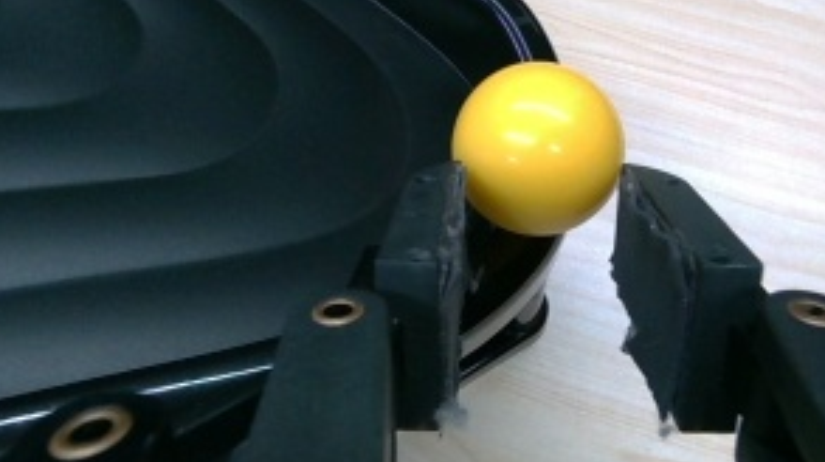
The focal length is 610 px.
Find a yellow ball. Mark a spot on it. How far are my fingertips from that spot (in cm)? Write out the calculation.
Where the fingertips would meet: pixel (537, 212), depth ≈ 11.2 cm
Yellow ball: pixel (536, 133), depth ≈ 11.3 cm
Ahead = object depth - fingertip depth = 11.3 - 11.2 = 0.1 cm
Right of the fingertips ≈ 0.0 cm
Down from the fingertips ≈ -1.4 cm
Straight-line distance = √(ahead² + right² + down²) = √(0.1² + 0.0² + (-1.4)²) = 1.4 cm
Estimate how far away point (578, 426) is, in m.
0.22
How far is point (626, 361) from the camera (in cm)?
22.7
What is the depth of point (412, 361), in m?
0.08
